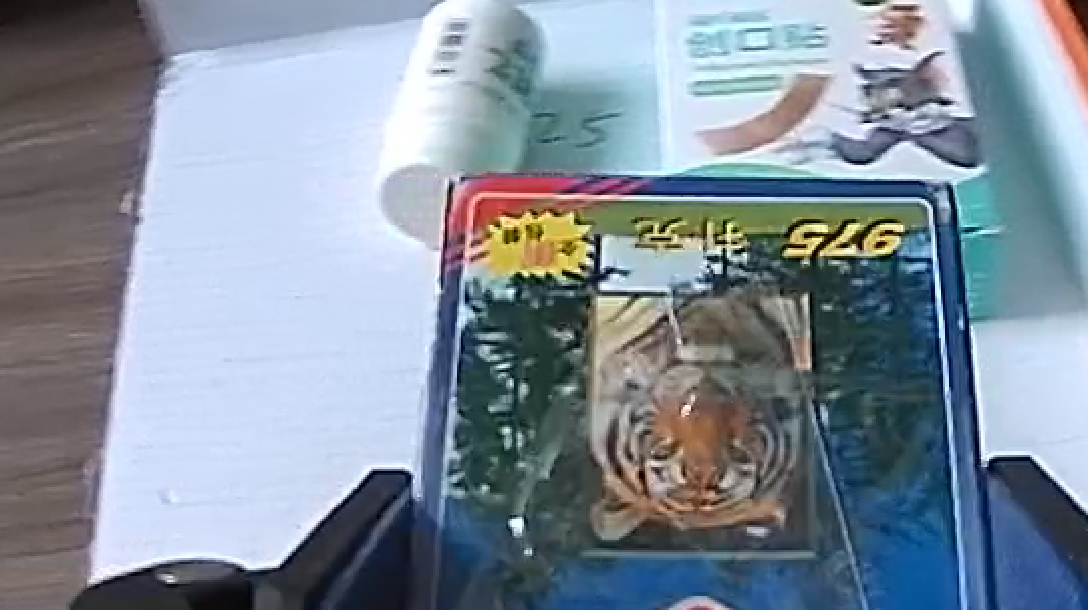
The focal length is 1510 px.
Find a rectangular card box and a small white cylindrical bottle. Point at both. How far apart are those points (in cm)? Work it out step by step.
Rectangular card box: at (704, 500), depth ~ 13.2 cm
Small white cylindrical bottle: at (464, 105), depth ~ 33.6 cm
Difference across the image ~ 6.6 cm
Depth difference = 33.6 - 13.2 = 20.4 cm
Straight-line distance = sqrt(difference across the image**2 + depth difference**2) = sqrt(6.6**2 + 20.4**2) = 21.4 cm
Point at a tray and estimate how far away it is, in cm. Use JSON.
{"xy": [281, 373], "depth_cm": 32.3}
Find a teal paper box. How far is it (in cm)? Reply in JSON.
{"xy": [819, 75], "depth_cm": 33.6}
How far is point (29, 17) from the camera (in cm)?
42.6
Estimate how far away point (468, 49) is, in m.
0.35
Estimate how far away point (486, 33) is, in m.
0.35
